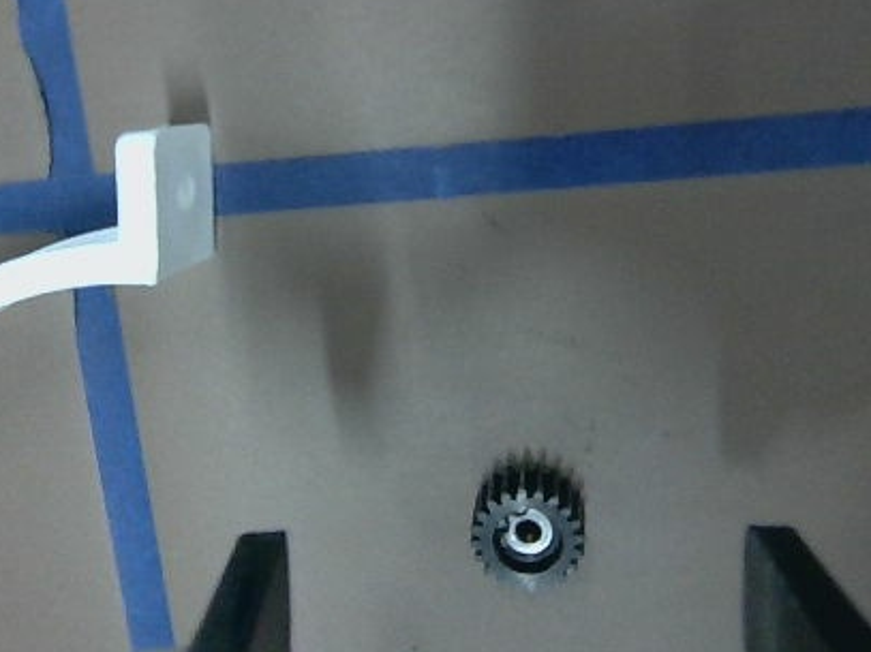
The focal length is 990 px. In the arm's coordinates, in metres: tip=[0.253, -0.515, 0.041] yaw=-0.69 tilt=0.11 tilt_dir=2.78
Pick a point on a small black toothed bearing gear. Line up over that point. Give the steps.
Small black toothed bearing gear: pixel (527, 511)
Spot straight below the gripper: (518, 492)
Gap right in the image: about 0.002 m
Gap up in the image: about -0.004 m
Image right, in the arm's axes = (cos(yaw), sin(yaw)) = (cos(-0.69), sin(-0.69)) = (0.771, -0.637)
Image up, in the arm's axes = (-sin(yaw), cos(yaw)) = (0.637, 0.771)
Move = gap right * image right + gap up * image up = 0.002 * (0.771, -0.637) + (-0.004) * (0.637, 0.771) = (-0.001, -0.004) m
New position = tip + move = (0.253, -0.515) + (-0.001, -0.004) = (0.252, -0.519) m
Length of the move = sqrt((-0.001)^2 + (-0.004)^2) = 0.004 m
Already lined up (within 0.02 m)? 0.004 < 0.02, so yes
